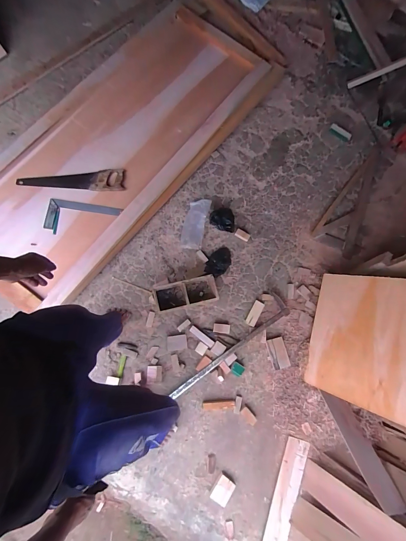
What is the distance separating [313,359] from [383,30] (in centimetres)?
226.5

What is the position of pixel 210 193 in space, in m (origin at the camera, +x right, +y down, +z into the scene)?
(0.043, -0.426, 1.508)

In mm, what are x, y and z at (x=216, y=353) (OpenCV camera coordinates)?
(64, 396, 1300)

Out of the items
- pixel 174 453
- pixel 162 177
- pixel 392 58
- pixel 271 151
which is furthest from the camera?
pixel 392 58

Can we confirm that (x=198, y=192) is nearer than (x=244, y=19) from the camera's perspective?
Yes

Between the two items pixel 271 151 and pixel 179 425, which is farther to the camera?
pixel 271 151

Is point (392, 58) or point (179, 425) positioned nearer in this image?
point (179, 425)

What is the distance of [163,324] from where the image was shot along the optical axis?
1334mm

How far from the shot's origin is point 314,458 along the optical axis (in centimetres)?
120.9

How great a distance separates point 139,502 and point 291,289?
1.203 meters

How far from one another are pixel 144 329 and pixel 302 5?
7.383 feet

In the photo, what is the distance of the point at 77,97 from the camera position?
1.434m

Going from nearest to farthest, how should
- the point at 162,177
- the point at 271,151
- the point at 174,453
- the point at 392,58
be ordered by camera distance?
the point at 174,453 < the point at 162,177 < the point at 271,151 < the point at 392,58

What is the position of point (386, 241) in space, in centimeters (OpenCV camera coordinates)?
(98.6, -15.6, 146.1)

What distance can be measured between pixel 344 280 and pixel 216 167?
0.899m

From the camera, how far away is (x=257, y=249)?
4.777ft

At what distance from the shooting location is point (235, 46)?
1.631 metres

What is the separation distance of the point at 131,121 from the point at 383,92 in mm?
1580

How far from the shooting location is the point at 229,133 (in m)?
1.576

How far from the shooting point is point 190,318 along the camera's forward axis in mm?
1356

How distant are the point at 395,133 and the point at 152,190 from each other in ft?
5.055

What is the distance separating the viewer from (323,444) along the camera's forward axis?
4.092 feet

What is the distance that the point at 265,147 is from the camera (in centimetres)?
161.0
